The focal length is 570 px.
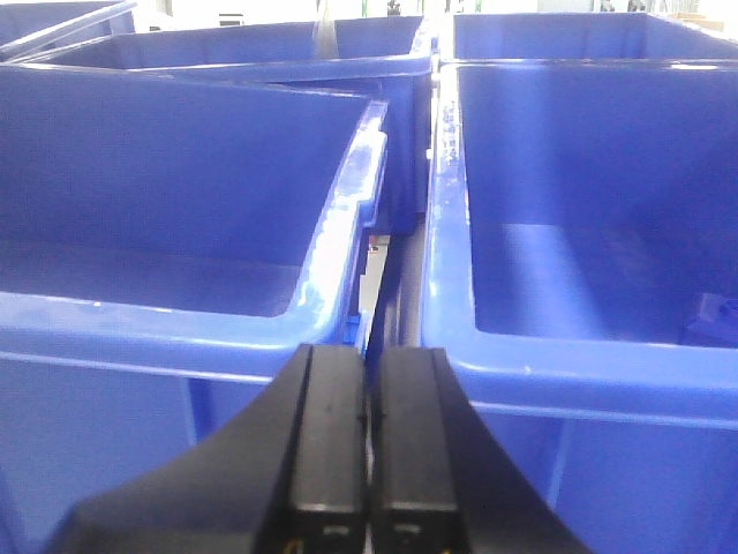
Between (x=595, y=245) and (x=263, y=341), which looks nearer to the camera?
(x=263, y=341)

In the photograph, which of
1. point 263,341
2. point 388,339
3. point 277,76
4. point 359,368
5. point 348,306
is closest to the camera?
point 359,368

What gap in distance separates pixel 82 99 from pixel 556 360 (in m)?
0.463

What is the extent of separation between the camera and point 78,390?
0.605ft

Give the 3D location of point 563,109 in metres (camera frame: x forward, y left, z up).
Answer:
(0.556, -0.201, 0.137)

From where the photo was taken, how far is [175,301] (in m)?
0.477

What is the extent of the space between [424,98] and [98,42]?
0.464 meters

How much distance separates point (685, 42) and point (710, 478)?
2.267 feet

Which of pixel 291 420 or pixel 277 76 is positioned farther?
pixel 277 76

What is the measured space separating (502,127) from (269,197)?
0.801 feet

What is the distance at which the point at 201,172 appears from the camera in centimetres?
50.1

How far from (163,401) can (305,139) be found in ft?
1.084

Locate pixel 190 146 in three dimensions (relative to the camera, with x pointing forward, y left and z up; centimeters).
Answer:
(49.2, 14.2, 9.0)

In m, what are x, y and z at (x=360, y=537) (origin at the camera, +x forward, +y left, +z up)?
(0.076, -0.001, -0.038)

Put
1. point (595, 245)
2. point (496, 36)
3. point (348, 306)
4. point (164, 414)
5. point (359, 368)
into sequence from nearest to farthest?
1. point (359, 368)
2. point (164, 414)
3. point (348, 306)
4. point (595, 245)
5. point (496, 36)

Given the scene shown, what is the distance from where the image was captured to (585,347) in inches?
6.05

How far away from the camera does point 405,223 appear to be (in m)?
0.528

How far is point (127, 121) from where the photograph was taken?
1.603 ft

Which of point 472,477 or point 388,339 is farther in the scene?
point 388,339

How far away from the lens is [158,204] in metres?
0.520

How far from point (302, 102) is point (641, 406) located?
1.223ft

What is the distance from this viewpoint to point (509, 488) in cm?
7.3

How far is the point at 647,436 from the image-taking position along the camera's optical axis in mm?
175
